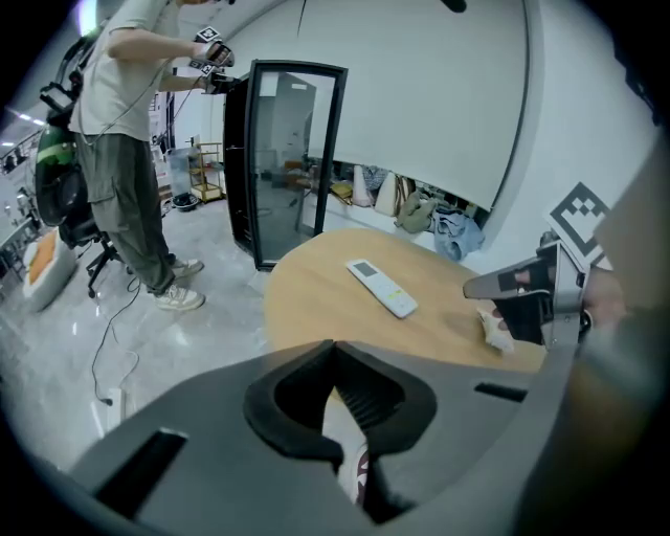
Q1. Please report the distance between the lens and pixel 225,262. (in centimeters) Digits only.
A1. 90.9

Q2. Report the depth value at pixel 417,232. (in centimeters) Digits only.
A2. 83.5

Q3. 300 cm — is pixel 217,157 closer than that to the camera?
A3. yes

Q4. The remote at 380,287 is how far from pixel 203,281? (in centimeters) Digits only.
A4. 97.3

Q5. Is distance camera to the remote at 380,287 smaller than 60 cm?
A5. yes

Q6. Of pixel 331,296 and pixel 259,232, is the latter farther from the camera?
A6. yes

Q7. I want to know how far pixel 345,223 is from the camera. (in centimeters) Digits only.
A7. 105.6

